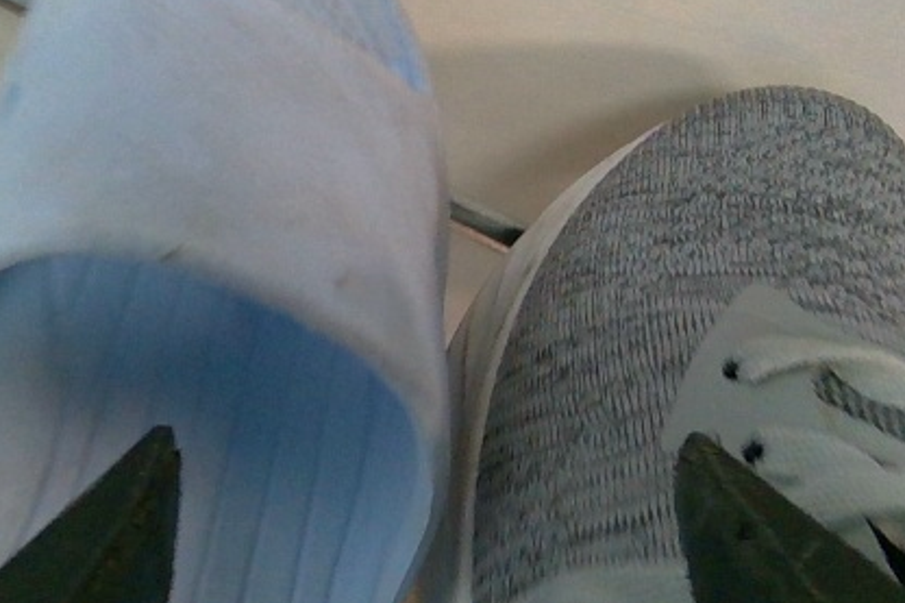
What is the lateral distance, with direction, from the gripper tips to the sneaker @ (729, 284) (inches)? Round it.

Right by 2 inches

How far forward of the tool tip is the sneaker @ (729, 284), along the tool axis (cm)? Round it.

About 5 centimetres

